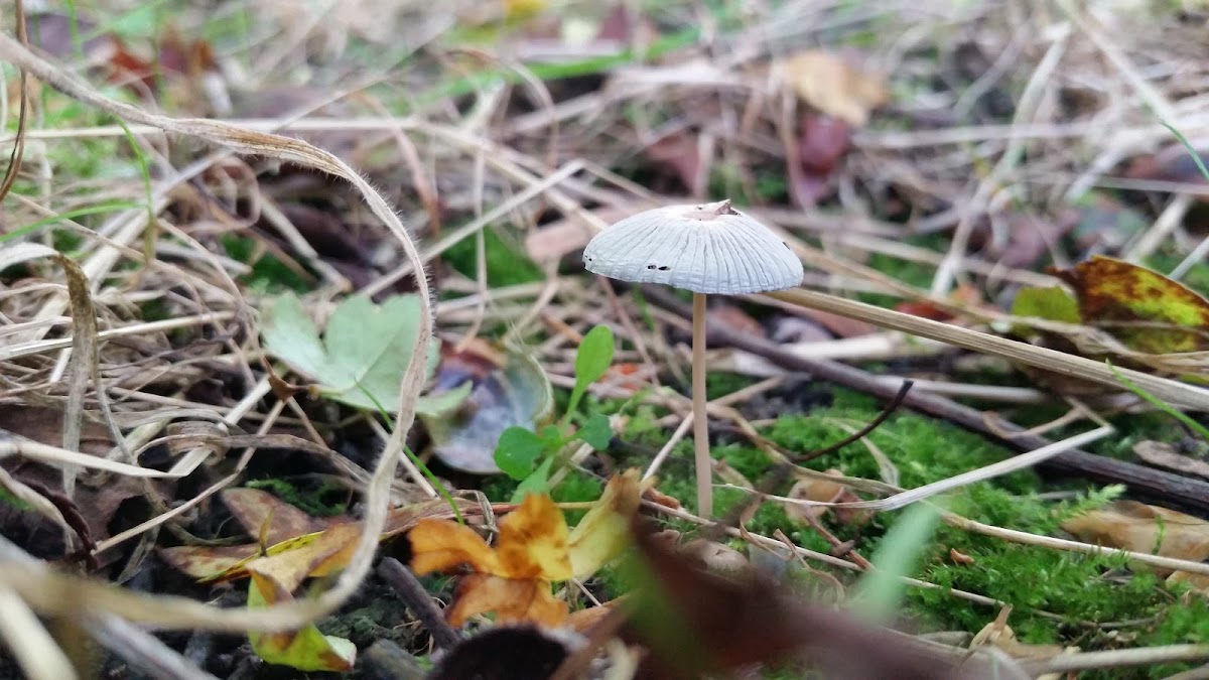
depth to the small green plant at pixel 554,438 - 0.139 m.
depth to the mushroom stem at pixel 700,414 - 0.137 m.
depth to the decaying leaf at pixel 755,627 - 0.087 m.
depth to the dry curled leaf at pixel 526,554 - 0.113 m.
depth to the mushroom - 0.119 m.
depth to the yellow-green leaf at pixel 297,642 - 0.106 m.
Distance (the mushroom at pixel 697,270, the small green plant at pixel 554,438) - 0.036 m.
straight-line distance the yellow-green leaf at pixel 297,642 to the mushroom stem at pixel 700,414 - 0.061 m.
